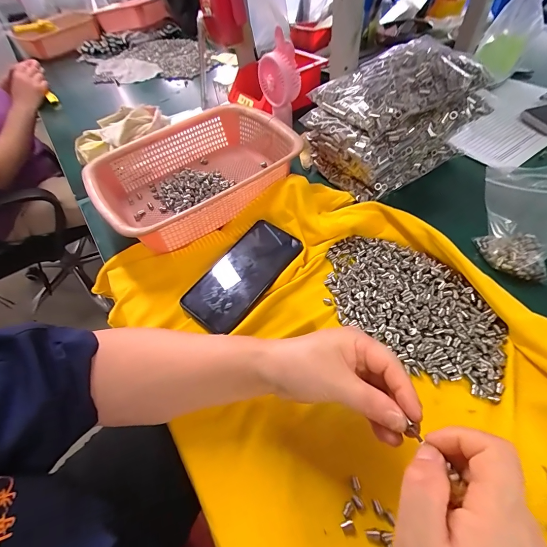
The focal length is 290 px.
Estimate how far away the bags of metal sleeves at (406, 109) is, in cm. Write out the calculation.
Opposite edges: (311, 161), (484, 69)
Physical span ~ 29.3 cm
Apparent span = sqrt((484 - 311)**2 + (161 - 69)**2) = 196 px
Distance = focal length * physical span / apparent span = 290 * 29.3 / 196 = 43.4 cm
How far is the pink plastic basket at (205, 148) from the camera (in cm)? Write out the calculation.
Opposite edges: (106, 221), (291, 128)
Physical span ~ 32.1 cm
Apparent span = sqrt((291 - 106)**2 + (221 - 128)**2) = 207 px
Distance = focal length * physical span / apparent span = 290 * 32.1 / 207 = 45.0 cm
